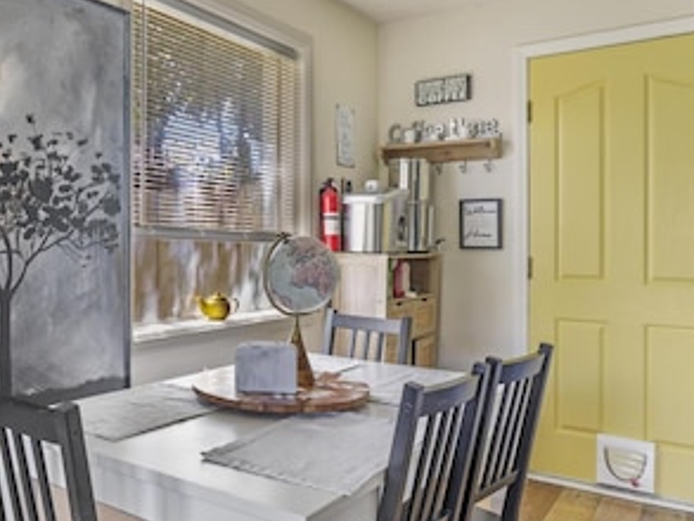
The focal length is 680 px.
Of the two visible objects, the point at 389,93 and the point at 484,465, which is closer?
the point at 484,465

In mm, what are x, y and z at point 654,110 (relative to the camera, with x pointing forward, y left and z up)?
(3543, -1369, 698)

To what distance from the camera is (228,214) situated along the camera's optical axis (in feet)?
9.53

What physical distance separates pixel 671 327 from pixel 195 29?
2.56 meters

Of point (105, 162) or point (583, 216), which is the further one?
point (583, 216)

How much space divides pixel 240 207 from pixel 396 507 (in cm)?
193

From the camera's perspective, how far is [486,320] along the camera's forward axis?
3.88m

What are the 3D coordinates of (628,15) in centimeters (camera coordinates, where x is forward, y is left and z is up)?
(360, -128, 117)

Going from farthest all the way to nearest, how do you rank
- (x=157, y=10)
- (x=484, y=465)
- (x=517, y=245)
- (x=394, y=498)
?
1. (x=517, y=245)
2. (x=157, y=10)
3. (x=484, y=465)
4. (x=394, y=498)

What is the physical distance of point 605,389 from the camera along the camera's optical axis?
3.65 meters

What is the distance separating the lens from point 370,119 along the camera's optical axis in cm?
400

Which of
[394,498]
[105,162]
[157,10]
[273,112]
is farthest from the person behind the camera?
[273,112]

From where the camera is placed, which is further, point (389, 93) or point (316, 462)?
point (389, 93)

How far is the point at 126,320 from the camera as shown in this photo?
221 cm

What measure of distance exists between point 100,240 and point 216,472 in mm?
1101

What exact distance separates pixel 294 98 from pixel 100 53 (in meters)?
1.37

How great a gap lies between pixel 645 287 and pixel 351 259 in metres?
1.37

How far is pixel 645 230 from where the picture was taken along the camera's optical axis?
3567 mm

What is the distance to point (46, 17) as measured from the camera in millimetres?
1872

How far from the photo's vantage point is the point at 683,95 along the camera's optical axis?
350cm

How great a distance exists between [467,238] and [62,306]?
8.10 ft

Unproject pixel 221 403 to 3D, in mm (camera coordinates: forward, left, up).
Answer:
(1713, 331, -370)

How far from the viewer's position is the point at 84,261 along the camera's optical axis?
203cm
